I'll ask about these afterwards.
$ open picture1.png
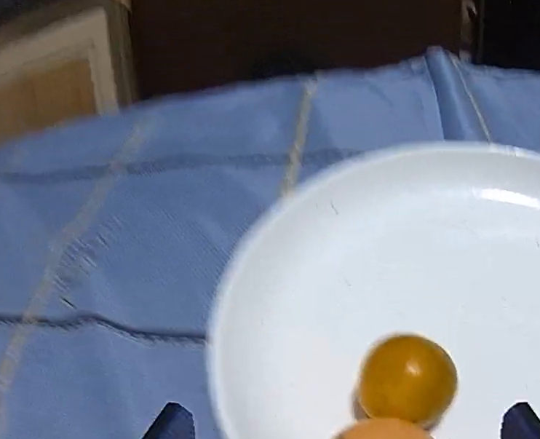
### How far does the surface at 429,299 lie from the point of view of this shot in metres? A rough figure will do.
0.21 m.

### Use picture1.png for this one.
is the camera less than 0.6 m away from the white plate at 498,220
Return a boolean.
True

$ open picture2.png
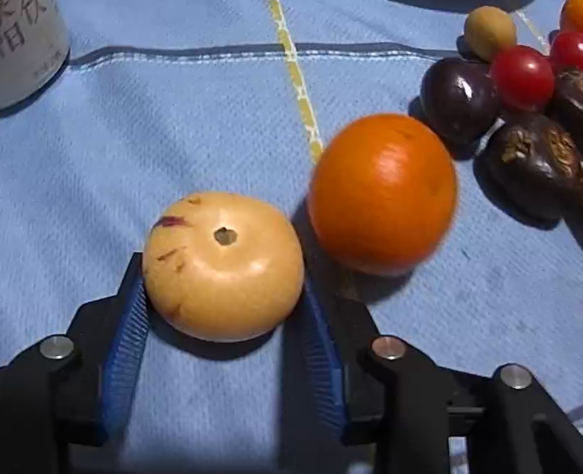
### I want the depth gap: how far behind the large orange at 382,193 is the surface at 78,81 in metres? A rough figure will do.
0.05 m.

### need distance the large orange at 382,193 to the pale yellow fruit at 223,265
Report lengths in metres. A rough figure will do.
0.04 m.

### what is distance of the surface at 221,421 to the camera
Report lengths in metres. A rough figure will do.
0.11 m.

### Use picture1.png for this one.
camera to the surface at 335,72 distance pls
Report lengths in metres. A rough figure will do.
1.10 m.

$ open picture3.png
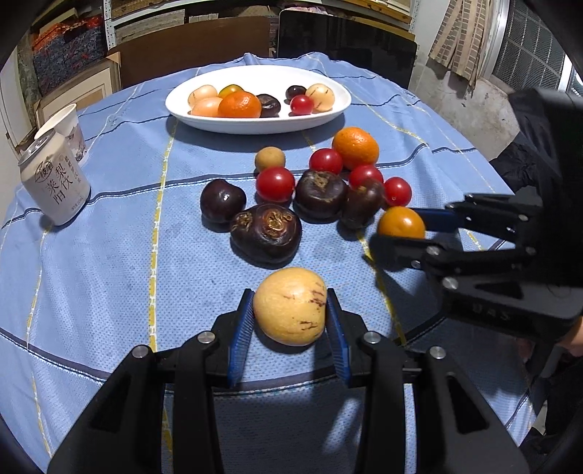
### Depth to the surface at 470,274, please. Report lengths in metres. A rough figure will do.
0.08 m.

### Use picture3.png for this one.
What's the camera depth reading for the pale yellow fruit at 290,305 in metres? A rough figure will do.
0.10 m.

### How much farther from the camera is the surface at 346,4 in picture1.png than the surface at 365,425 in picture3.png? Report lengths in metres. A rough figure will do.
0.96 m.

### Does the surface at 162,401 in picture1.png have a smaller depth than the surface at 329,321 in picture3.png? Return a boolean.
False

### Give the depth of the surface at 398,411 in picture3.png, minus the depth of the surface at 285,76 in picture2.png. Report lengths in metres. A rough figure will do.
-0.13 m.

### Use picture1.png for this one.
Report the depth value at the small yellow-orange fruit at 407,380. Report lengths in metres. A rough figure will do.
0.14 m.

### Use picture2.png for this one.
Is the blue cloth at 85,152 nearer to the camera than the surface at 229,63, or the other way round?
The blue cloth at 85,152.

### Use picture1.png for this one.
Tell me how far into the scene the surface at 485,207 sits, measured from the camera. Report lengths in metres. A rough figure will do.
0.24 m.

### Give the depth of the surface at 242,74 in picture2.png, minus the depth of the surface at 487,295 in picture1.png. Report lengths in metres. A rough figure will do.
-0.04 m.

